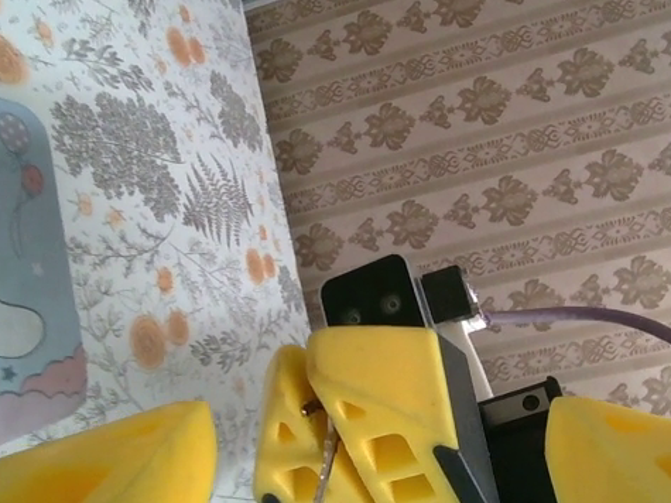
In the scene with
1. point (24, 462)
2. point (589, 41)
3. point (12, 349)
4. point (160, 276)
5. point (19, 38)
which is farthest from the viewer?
point (589, 41)

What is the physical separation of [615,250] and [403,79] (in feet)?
1.193

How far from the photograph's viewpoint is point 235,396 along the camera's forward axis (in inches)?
19.94

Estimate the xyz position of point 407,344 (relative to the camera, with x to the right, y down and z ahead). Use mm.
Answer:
(19, 24, 143)

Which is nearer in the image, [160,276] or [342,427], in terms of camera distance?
[342,427]

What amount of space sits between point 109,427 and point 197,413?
0.012 m

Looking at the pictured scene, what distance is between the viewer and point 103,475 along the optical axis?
0.242 ft

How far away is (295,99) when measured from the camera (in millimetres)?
798

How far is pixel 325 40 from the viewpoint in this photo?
2.582 feet

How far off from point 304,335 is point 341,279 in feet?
1.592

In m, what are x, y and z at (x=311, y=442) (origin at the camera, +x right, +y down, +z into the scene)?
(-0.005, 0.045, 0.133)

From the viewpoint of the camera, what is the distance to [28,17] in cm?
35.7

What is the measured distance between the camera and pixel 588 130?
689 millimetres

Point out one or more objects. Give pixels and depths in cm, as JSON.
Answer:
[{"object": "thin metal key", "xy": [327, 455], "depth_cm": 13.2}]

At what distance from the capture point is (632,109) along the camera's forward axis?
26.55 inches

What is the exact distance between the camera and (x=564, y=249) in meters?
0.697

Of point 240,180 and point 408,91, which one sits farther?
point 408,91

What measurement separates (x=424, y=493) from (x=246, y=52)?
2.289ft
